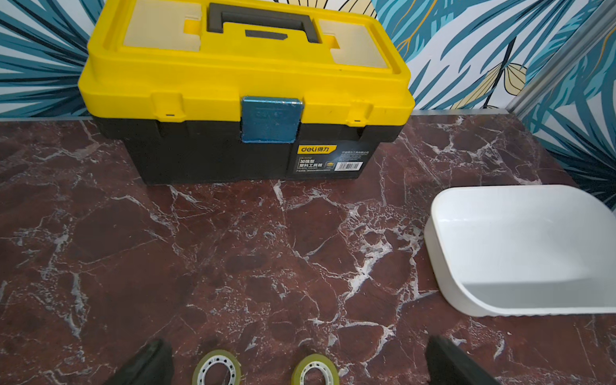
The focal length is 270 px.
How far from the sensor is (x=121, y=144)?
1.294 feet

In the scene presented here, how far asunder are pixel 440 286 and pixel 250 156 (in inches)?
11.94

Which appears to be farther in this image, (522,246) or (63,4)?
(522,246)

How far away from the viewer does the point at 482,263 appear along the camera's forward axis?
393mm

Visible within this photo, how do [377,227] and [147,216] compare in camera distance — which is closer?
[147,216]

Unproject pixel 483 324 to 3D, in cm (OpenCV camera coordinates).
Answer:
(23.4, 16.6, 36.5)

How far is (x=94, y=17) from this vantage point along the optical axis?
33.8cm

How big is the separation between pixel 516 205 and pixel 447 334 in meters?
0.223

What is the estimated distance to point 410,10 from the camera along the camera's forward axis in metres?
0.459

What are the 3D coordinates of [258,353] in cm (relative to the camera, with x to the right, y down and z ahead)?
(-5.5, 16.5, 28.8)

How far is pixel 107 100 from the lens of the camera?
0.239m

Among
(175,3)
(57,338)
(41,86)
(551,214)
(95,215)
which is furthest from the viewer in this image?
(551,214)

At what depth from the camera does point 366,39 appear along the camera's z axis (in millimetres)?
350

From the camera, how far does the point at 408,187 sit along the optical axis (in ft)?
1.562

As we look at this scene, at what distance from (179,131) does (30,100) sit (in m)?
0.301

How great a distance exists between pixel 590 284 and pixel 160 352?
0.527 metres

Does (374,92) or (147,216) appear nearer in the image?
(374,92)

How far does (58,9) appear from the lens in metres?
0.322

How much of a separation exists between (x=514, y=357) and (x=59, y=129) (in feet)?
2.287

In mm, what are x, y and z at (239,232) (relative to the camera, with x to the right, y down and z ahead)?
(-93, 51, 359)

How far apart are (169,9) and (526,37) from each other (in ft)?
2.238

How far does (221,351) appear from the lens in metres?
0.267

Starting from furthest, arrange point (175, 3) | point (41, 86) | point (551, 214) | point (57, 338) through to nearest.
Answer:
point (551, 214) → point (41, 86) → point (175, 3) → point (57, 338)
